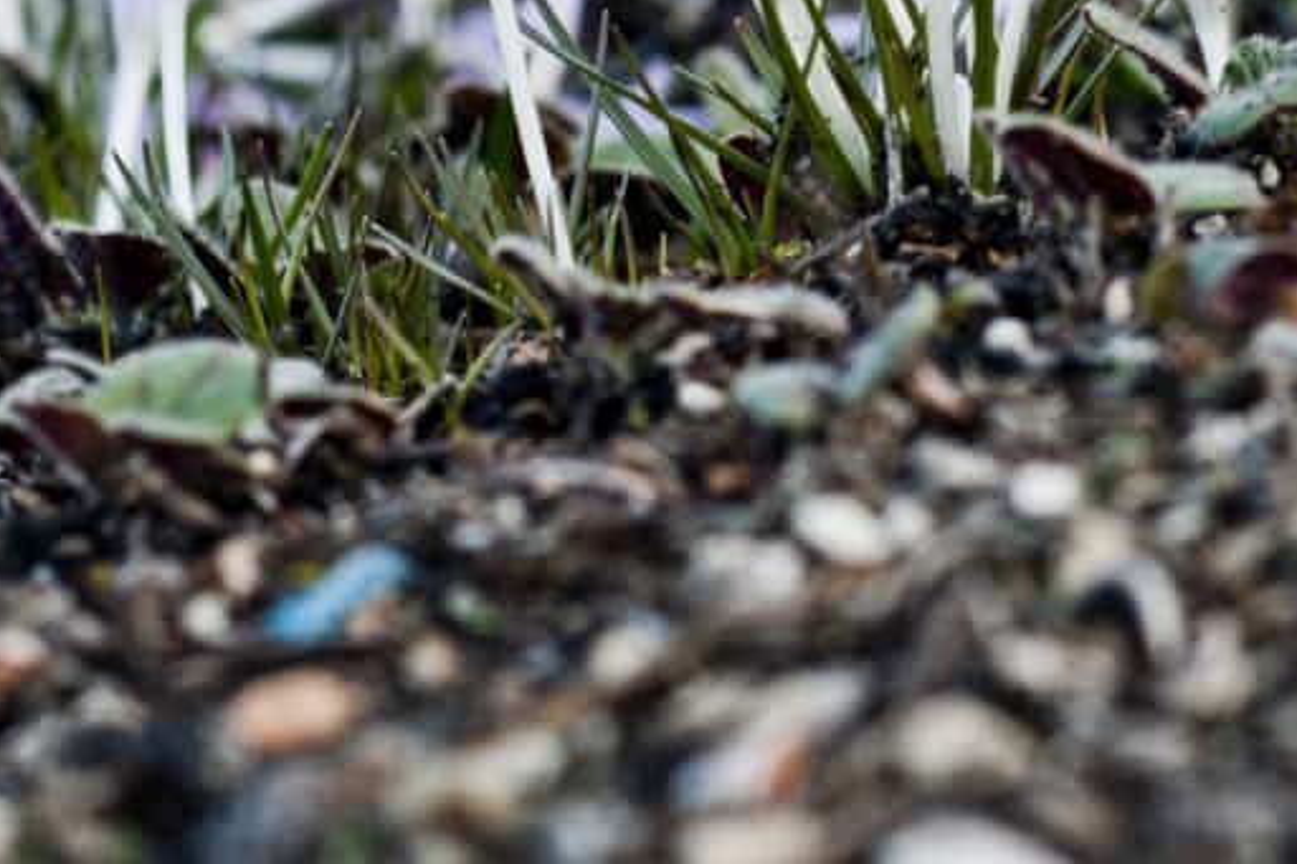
<question>How far off is the small pebble seen at 292,713 from whoever took this picture?</question>
<answer>The estimated depth of the small pebble seen at 292,713 from the camera is 0.41 metres.</answer>
<question>Quick one: the spot at pixel 961,193 or the spot at pixel 490,571, which is farther out from the camera?</question>
<answer>Measured from the camera, the farther of the spot at pixel 490,571 and the spot at pixel 961,193 is the spot at pixel 961,193.</answer>
<question>From where this photo was taken, how far away is the spot at pixel 477,622?</question>
<answer>Seen from the camera, the spot at pixel 477,622 lies at a depth of 0.43 metres.</answer>
<question>How much distance separates the camera from the spot at pixel 36,566?</question>
<answer>The spot at pixel 36,566 appears at a camera distance of 0.47 metres.</answer>
